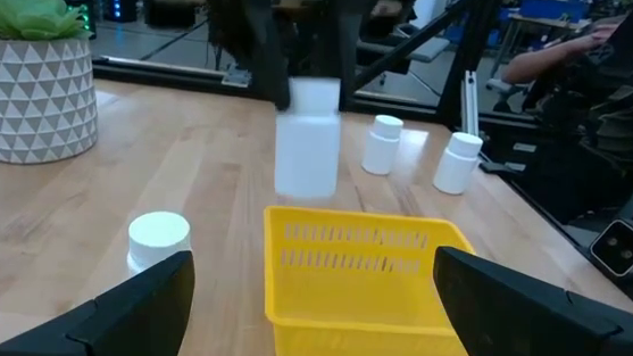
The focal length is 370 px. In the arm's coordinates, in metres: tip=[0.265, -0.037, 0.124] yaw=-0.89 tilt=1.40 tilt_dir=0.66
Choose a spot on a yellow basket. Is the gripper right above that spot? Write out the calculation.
Yellow basket: at (369, 276)
Spot straight below the gripper: below the image
Error right in the image ≈ 0.085 m
Error up in the image ≈ 0.148 m
Image right, in the arm's axes = (cos(yaw), sin(yaw)) = (cos(-0.89), sin(-0.89)) = (0.629, -0.777)
Image up, in the arm's axes = (-sin(yaw), cos(yaw)) = (0.777, 0.629)
Move = error right × image right + error up × image up = 0.085 × (0.629, -0.777) + 0.148 × (0.777, 0.629) = (0.168, 0.027) m
Goal = tip + move = (0.265, -0.037) + (0.168, 0.027) = (0.433, -0.010) m
Length of the move = √(0.168² + 0.027²) = 0.170 m
Lined up (within 0.02 m)? 0.170 ≥ 0.02, so no
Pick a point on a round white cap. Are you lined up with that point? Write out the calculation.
Round white cap: at (159, 228)
Spot straight below the gripper: below the image
Error right in the image ≈ -0.072 m
Error up in the image ≈ 0.093 m
Image right, in the arm's axes = (cos(yaw), sin(yaw)) = (cos(-0.89), sin(-0.89)) = (0.629, -0.777)
Image up, in the arm's axes = (-sin(yaw), cos(yaw)) = (0.777, 0.629)
Move = error right × image right + error up × image up = -0.072 × (0.629, -0.777) + 0.093 × (0.777, 0.629) = (0.027, 0.114) m
Goal = tip + move = (0.265, -0.037) + (0.027, 0.114) = (0.292, 0.077) m
Length of the move = √(0.027² + 0.114²) = 0.117 m
Lined up (within 0.02 m)? 0.117 ≥ 0.02, so no
